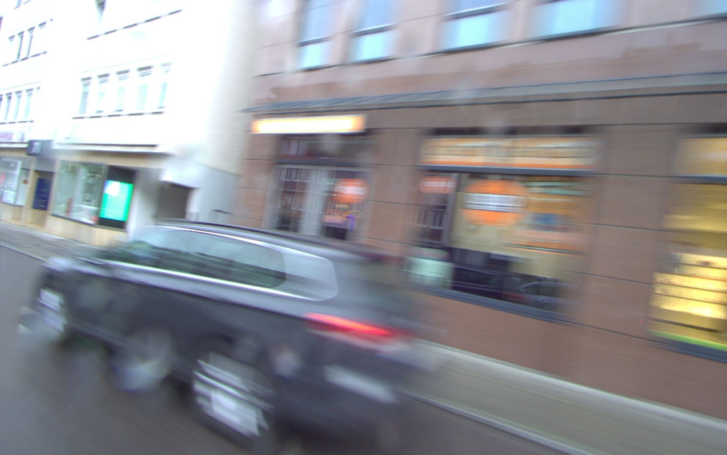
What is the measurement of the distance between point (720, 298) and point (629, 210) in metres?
10.3

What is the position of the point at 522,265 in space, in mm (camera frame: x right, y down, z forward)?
(2433, 416, 5771)

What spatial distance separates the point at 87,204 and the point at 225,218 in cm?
562

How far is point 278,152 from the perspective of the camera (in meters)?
8.44

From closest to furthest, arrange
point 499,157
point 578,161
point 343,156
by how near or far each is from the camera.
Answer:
point 578,161, point 499,157, point 343,156

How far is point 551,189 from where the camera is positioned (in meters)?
5.54

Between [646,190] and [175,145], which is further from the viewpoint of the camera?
[175,145]

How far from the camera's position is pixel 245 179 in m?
8.75

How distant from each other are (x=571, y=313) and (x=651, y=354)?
3.13ft

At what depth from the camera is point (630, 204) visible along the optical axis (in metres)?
4.87

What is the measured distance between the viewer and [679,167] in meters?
4.66

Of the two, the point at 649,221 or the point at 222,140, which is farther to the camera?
the point at 222,140

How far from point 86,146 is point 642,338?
15.9 m

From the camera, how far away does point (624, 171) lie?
4.95 metres

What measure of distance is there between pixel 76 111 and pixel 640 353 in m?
18.3

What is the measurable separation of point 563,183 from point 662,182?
3.71 feet

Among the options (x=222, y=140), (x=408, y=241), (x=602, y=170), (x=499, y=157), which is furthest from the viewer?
(x=222, y=140)

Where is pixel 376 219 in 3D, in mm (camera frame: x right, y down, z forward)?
(203, -319, 6807)

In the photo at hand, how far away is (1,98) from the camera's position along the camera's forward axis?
747 inches

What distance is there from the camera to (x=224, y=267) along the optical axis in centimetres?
300

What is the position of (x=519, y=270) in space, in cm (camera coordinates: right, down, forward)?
(240, 49, 581)

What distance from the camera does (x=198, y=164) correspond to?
36.7 ft

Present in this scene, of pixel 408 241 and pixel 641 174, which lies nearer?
pixel 641 174
